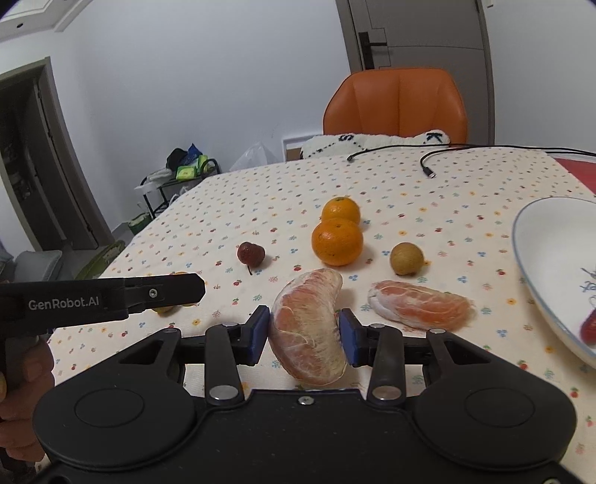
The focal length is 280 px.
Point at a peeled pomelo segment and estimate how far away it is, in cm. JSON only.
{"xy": [305, 343], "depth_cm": 11.5}
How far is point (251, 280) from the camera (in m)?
0.251
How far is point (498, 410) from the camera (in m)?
0.042
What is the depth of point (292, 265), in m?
0.257
